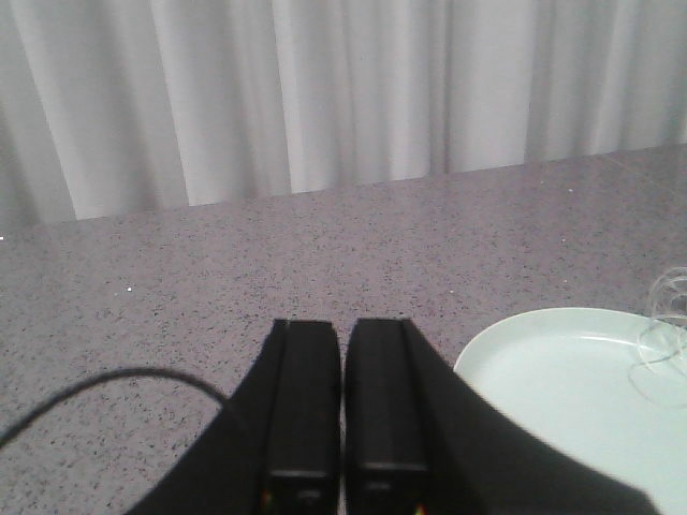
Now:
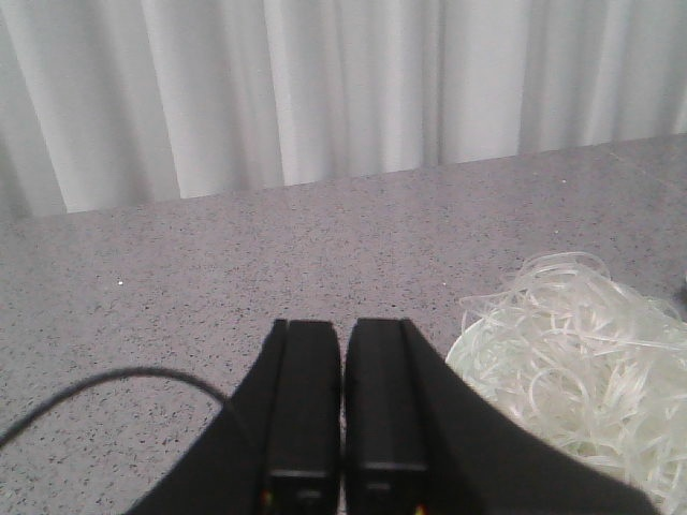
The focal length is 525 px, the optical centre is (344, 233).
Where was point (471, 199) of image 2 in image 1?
[478, 207]
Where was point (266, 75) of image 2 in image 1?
[275, 84]
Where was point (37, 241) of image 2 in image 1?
[47, 248]
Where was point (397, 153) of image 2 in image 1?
[404, 162]
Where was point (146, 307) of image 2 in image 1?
[155, 313]
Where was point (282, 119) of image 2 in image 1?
[290, 127]
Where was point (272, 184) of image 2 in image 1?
[279, 191]
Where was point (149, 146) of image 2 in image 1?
[159, 154]
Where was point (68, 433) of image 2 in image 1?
[78, 438]
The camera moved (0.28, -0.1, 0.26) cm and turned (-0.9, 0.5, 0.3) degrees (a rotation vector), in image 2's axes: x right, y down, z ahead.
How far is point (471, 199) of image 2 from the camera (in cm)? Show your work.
Same point in image 1: (478, 207)
Lens distortion: small
Corrected for the turn = (478, 207) rotated by (0.9, -0.5, -0.3) degrees = (473, 198)
Disparity in x = 473 - 471 = 2 px, too small to triangulate
Depth by eye: about 59.7 cm
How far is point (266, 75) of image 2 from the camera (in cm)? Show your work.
Same point in image 1: (275, 84)
Lens distortion: small
Corrected for the turn = (275, 84) rotated by (0.9, -0.5, -0.3) degrees = (269, 75)
Disparity in x = 269 - 266 = 3 px, too small to triangulate
Depth by eye: about 63.3 cm
